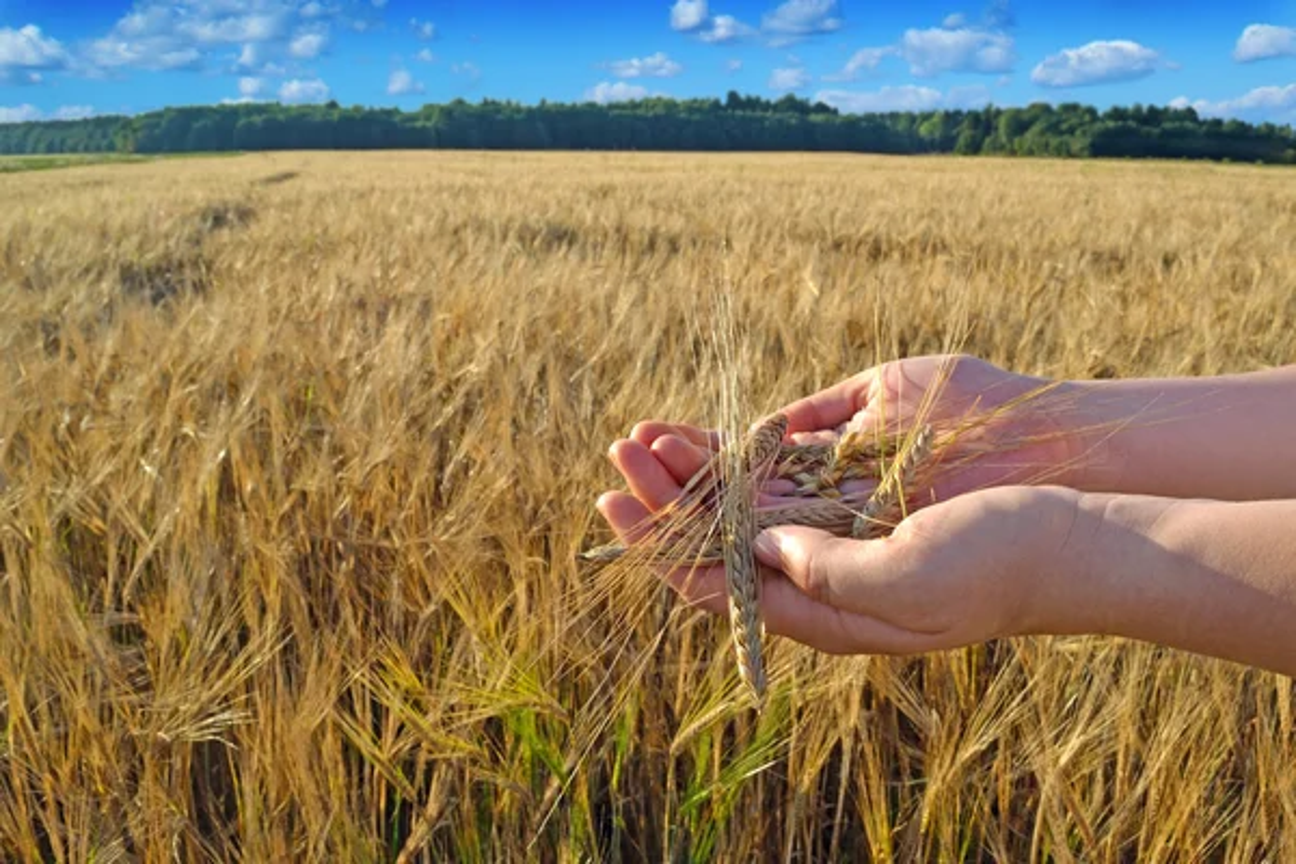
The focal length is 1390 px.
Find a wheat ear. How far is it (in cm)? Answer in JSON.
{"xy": [744, 551], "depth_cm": 49.7}
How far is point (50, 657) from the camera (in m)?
0.557
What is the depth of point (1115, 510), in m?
0.490
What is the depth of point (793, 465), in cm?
61.0
